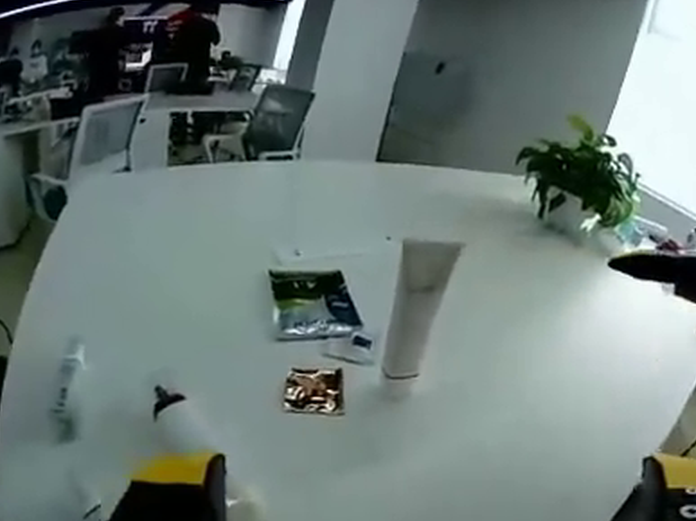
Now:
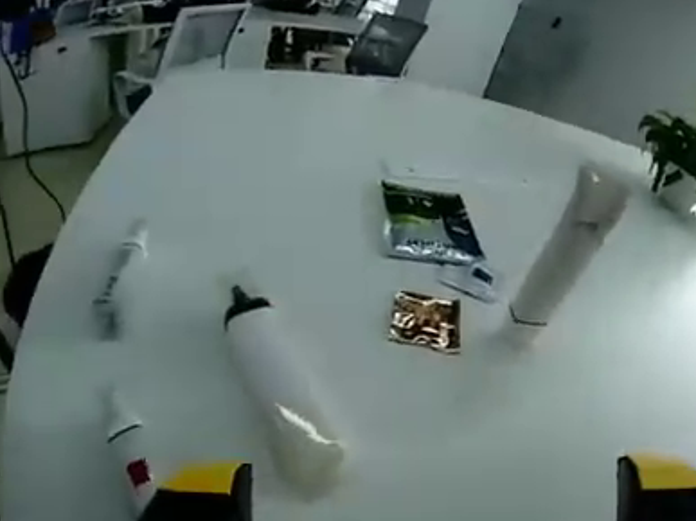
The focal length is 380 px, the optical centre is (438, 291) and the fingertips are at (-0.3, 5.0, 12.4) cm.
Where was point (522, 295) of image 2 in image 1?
[387, 356]
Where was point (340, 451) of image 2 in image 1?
[257, 507]
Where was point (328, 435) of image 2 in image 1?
[242, 493]
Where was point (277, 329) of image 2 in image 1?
[194, 416]
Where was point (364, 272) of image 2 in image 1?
[261, 356]
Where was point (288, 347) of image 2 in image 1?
[204, 429]
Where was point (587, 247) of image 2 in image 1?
[428, 307]
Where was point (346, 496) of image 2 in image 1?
out of view
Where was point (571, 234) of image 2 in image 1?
[409, 300]
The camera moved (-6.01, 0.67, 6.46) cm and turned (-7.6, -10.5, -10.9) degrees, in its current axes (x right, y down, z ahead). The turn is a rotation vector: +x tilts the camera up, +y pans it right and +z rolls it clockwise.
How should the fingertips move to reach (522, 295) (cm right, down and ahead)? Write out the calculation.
Match in image 1: (387, 356)
Lens distortion: small
Without the rotation = (387, 356) rotated by (7.6, 10.5, 10.9) degrees = (450, 301)
Parallax in x = 450 - 522 = -72 px
Pixels from centre = 450 - 438 = 12 px
Depth = (focal length × move right - pixels from centre × move ahead) / parallax = (380 × (-6.01) - 12 × 6.46) / (-72) = (-2283.8 - 77.52) / (-72) = -2361.32 / (-72) = 32.8 cm
Right of the camera = (x - centre x) × depth / focal length = (522 - 438) × 32.8 / 380 = 7.3 cm
Down from the camera = (y - centre y) × depth / focal length = (295 - 291) × 32.8 / 380 = 0.3 cm
From the fingertips = (right, down, depth) - fingertips = (7.3, 0.3, 32.8) - (-0.3, 5.0, 12.4) = (7.6, -4.7, 20.4) cm
If I closed now, would that point be between the fingertips? no
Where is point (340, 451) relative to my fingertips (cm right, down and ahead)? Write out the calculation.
Match in image 1: (257, 507)
Lens distortion: too large to triangulate
Estimated depth ≈ 20.9 cm
Right of the camera ≈ -5.9 cm
Down from the camera ≈ 9.7 cm
From the fingertips = (right, down, depth) - fingertips = (-5.9, 9.7, 20.9) - (-0.3, 5.0, 12.4) = (-5.6, 4.7, 8.5) cm
If I closed now, would that point be between the fingertips? no
